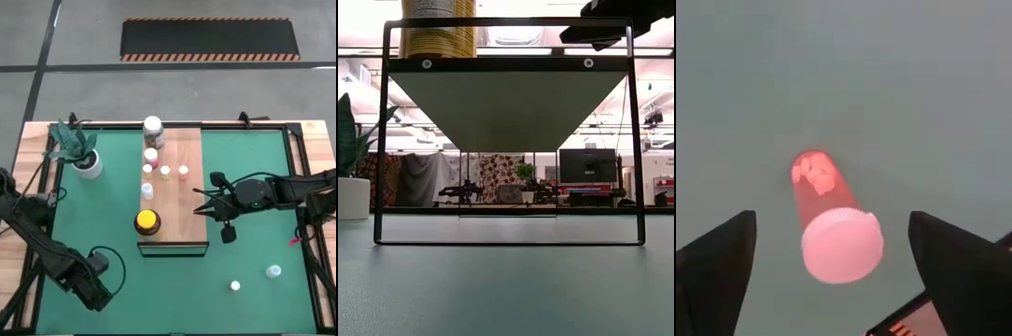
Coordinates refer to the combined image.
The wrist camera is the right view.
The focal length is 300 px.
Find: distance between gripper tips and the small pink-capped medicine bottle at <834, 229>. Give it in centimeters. The straight-line distance between the gripper tips and the small pink-capped medicine bottle at <834, 229> is 2.2 cm.
